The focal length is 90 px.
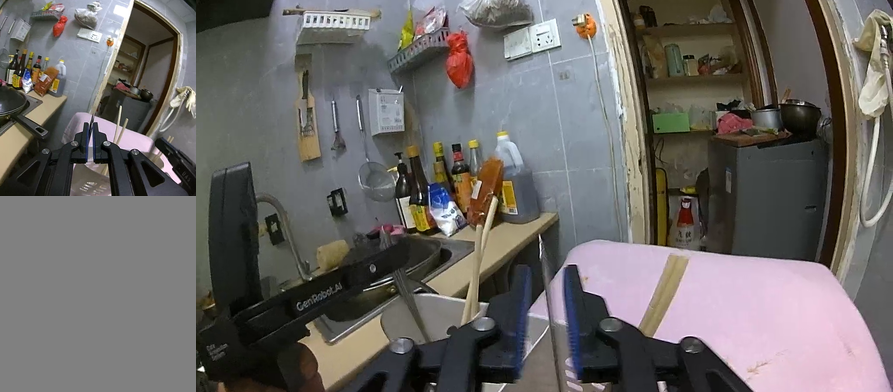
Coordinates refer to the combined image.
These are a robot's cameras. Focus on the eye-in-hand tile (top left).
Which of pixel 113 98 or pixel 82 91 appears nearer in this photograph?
pixel 82 91

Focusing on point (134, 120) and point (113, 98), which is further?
point (113, 98)

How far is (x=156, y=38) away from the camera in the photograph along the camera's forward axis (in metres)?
1.281

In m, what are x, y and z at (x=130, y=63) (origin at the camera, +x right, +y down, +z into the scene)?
(0.765, -0.810, 1.969)

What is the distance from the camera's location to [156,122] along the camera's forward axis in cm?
83.9

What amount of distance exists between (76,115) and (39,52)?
584mm

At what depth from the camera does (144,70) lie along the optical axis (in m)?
1.731

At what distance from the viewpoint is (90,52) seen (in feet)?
2.015

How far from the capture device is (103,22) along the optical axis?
0.548 m

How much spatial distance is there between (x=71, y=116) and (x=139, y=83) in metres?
1.598

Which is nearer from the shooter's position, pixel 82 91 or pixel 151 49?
pixel 82 91

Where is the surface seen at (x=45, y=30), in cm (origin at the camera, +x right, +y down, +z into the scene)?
(-41.5, -57.3, 51.5)

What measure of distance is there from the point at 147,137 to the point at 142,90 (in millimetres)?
938

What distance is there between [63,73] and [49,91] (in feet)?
0.517

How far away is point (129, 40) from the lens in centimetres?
171.6

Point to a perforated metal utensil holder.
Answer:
(89,185)

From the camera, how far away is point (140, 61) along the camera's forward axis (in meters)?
1.815

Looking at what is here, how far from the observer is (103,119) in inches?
19.57

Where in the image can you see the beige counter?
(6, 147)
